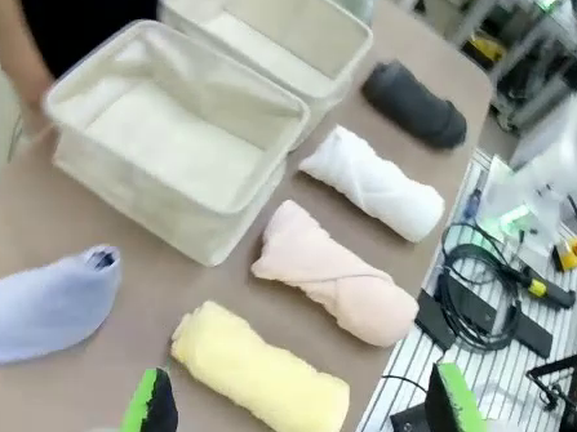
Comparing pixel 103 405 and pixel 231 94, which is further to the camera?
pixel 231 94

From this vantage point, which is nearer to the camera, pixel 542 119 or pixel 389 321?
pixel 389 321

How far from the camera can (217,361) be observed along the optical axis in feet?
1.587

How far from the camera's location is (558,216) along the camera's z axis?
962 millimetres

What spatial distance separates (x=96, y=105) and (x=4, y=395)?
0.409 m

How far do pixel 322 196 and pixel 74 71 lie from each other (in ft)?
1.304

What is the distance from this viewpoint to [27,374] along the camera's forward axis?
1.518 feet

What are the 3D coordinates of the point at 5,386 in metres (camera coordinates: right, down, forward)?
(-0.329, 0.191, 0.447)

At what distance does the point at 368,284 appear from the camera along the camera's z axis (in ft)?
1.901

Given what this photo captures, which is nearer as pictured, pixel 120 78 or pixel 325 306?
pixel 325 306

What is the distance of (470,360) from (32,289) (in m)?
0.777

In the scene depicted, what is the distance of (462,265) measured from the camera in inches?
36.63

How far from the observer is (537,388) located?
86.4 cm

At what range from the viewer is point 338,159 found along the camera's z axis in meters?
0.660

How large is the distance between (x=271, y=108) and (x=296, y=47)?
242 millimetres

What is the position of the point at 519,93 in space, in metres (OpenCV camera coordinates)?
(1.262, -0.692, 2.303)

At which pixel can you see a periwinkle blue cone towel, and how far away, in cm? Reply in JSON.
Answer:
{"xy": [40, 306], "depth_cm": 40.0}

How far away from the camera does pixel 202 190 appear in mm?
637
